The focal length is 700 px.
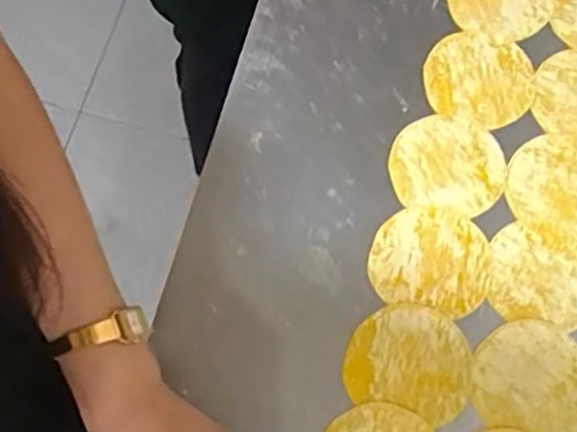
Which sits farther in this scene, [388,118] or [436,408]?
[388,118]

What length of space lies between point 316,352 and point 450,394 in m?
0.093

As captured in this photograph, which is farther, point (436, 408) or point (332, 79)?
point (332, 79)

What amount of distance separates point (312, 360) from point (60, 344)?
16.5 cm

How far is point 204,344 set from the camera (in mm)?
472

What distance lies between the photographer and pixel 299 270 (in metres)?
0.485

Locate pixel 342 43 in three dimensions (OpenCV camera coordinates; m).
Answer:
(0.042, -0.133, 0.551)

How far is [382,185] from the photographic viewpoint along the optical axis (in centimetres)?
50.8

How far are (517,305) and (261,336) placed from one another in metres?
0.177

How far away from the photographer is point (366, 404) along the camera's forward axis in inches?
17.64

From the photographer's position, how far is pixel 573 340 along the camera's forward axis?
0.465 meters

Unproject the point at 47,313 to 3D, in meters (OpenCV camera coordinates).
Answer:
(-0.121, 0.049, 0.352)

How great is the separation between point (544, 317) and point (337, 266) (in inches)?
5.73

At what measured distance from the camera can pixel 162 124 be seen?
4.374 feet

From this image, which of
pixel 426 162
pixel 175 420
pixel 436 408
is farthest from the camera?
pixel 426 162

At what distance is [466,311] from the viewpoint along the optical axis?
471mm

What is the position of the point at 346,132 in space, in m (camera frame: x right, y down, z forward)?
(0.043, -0.061, 0.522)

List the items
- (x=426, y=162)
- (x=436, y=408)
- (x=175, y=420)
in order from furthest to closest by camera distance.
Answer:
(x=426, y=162)
(x=436, y=408)
(x=175, y=420)

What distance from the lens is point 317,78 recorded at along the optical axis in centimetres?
53.9

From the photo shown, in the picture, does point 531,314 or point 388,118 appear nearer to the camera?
point 531,314

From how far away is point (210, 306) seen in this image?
480 millimetres

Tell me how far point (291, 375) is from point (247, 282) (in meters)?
0.072

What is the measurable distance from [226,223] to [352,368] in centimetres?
13.5
